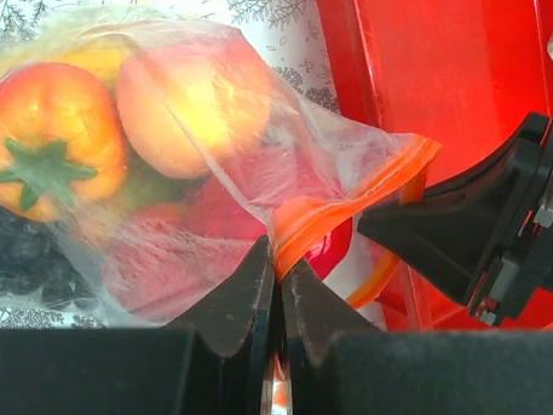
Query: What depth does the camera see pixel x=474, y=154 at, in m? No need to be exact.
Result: roughly 0.46 metres
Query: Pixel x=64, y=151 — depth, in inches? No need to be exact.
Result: roughly 9 inches
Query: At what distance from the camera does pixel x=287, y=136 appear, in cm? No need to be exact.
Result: roughly 22 centimetres
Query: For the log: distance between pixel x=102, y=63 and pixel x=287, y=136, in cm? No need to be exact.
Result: roughly 10 centimetres
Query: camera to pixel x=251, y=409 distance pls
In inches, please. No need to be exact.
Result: roughly 2 inches
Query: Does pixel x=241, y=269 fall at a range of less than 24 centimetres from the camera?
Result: yes
